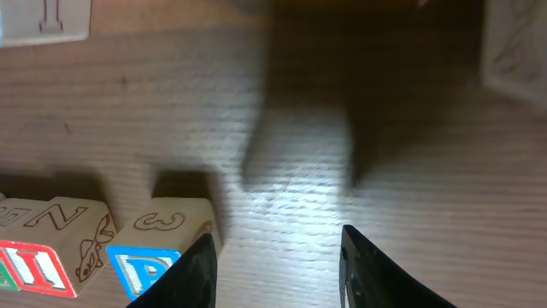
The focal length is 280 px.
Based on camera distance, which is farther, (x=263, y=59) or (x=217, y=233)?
(x=217, y=233)

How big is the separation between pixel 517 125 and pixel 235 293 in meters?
0.139

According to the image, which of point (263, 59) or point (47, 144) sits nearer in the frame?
point (263, 59)

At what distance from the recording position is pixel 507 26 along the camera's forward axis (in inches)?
3.01

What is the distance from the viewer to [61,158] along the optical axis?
12.7cm

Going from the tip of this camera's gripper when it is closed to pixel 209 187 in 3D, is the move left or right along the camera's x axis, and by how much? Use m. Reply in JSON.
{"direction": "left", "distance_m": 0.026}

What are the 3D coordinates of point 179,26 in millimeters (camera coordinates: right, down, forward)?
(-31, -42, 93)

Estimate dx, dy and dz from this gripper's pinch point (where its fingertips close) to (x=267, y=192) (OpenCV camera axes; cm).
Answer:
(-0.1, -1.9, 1.9)

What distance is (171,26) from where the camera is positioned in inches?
3.66

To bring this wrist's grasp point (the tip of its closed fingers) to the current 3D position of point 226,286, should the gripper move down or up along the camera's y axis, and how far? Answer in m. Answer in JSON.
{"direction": "down", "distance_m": 0.034}

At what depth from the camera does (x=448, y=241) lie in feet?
0.357

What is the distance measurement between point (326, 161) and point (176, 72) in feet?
0.208

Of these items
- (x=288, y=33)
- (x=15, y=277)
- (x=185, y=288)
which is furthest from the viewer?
(x=15, y=277)

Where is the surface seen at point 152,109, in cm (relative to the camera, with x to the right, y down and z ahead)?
(-4.6, -1.7, 10.8)

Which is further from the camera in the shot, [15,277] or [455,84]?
[15,277]

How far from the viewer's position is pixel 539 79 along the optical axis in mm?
81

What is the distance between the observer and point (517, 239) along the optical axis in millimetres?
103

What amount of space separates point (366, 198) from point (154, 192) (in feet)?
0.300

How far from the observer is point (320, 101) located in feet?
0.311

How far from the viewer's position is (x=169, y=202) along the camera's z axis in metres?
0.121

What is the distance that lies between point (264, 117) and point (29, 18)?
0.293 ft

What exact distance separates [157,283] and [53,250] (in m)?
0.074

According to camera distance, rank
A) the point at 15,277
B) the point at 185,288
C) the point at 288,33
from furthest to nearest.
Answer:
1. the point at 15,277
2. the point at 288,33
3. the point at 185,288

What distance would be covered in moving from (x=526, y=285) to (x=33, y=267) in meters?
0.203

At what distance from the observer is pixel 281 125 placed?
101 mm

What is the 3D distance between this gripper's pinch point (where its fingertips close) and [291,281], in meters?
0.048

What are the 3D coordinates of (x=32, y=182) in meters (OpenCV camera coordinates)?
(-0.119, 0.015, 0.137)
